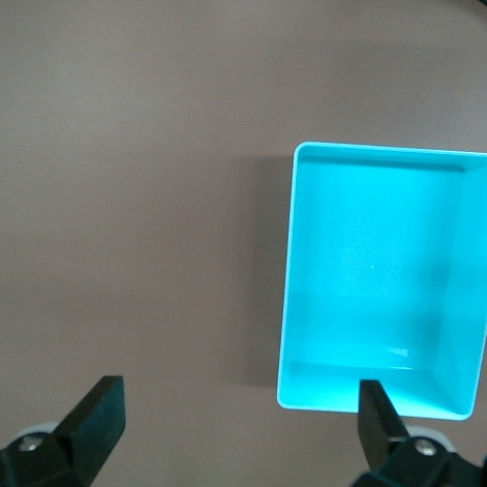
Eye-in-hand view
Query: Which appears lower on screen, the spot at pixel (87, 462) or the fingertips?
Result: the spot at pixel (87, 462)
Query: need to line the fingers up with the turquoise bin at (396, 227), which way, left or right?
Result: right
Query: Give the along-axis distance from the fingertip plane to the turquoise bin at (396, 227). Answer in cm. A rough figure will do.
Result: 39
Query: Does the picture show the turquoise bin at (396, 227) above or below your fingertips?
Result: above
